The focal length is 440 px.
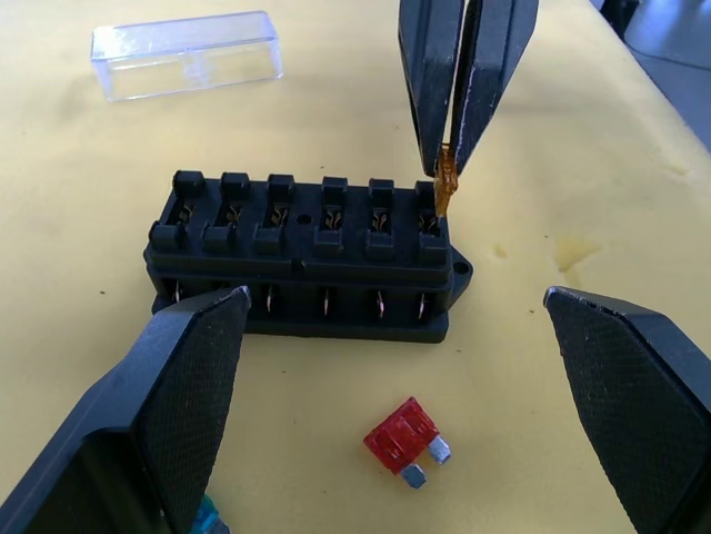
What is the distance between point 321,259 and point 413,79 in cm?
5.8

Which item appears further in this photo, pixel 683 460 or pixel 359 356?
pixel 359 356

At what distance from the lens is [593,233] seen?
0.179 metres

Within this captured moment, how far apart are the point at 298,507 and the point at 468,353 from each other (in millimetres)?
70

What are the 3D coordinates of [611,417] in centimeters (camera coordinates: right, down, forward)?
(4.6, 2.7, 7.7)

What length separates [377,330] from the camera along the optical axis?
5.70 inches

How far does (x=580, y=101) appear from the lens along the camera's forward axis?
24.4cm

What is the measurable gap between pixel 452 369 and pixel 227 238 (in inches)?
3.26

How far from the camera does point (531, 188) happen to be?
196mm

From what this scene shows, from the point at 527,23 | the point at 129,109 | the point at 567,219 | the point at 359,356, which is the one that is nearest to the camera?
the point at 527,23

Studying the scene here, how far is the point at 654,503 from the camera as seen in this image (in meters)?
0.066

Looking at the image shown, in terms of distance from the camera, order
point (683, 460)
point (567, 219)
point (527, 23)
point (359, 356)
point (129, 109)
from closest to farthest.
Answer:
point (683, 460)
point (527, 23)
point (359, 356)
point (567, 219)
point (129, 109)

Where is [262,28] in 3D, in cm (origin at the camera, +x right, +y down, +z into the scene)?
(-5.1, -13.2, 24.6)

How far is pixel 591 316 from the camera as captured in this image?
84mm

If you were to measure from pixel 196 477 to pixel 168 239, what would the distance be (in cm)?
8.2

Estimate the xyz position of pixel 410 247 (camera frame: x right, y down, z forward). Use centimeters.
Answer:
(1.8, -0.5, 13.7)

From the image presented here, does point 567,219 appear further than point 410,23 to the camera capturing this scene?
Yes

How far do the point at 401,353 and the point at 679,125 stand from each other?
20.7 centimetres

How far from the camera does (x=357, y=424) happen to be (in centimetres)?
13.1

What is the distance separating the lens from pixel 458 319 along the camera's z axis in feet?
0.507

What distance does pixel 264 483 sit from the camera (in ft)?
0.395

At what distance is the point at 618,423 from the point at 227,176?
131 millimetres

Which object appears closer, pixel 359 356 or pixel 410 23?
pixel 410 23
